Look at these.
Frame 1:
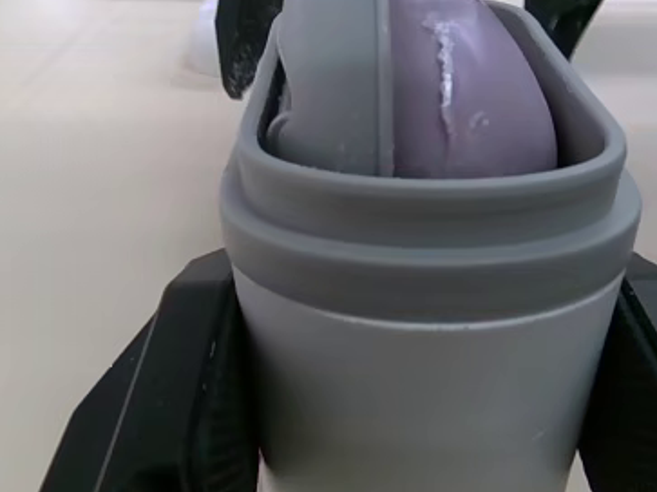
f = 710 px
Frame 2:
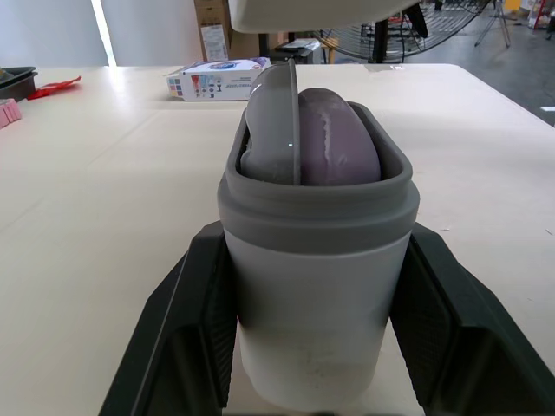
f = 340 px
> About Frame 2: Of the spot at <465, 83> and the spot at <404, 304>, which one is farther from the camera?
spot at <465, 83>
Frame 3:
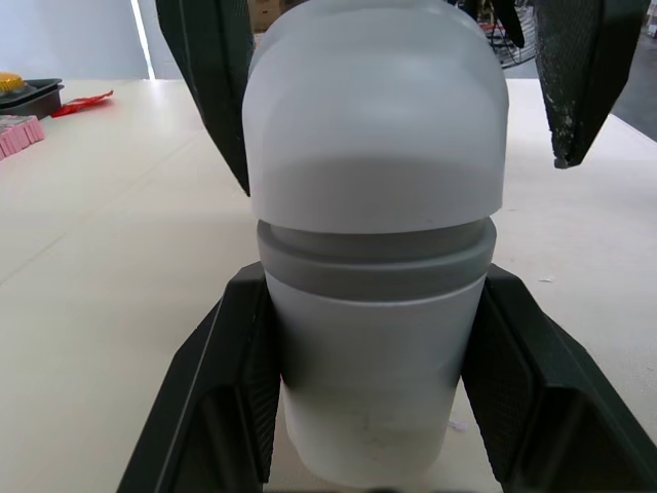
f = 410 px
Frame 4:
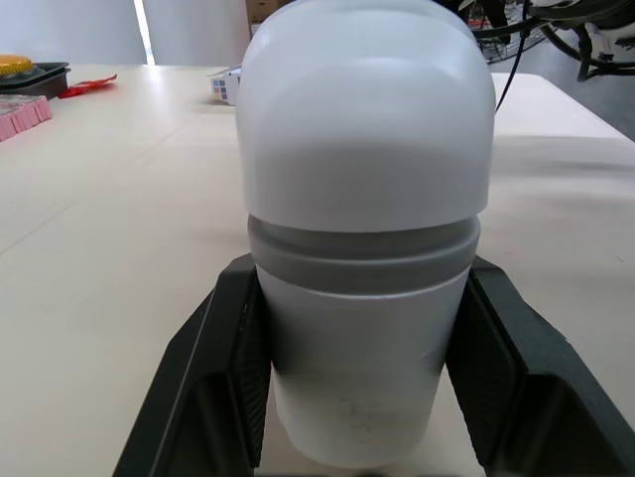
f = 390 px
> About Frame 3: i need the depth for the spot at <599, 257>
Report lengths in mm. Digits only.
219
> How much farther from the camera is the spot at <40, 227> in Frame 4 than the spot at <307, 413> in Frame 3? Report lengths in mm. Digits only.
174
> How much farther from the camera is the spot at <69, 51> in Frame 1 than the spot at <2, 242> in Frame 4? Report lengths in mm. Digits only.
174
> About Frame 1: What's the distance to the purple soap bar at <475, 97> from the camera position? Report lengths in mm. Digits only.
69
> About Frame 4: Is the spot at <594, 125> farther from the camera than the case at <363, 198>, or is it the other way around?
spot at <594, 125>
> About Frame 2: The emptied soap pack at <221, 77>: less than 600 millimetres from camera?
yes
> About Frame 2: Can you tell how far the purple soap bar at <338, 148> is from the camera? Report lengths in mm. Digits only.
70
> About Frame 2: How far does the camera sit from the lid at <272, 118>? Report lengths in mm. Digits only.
72
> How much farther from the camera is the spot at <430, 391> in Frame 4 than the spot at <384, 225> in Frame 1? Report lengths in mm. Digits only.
21
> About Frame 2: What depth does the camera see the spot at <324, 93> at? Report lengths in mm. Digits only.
80
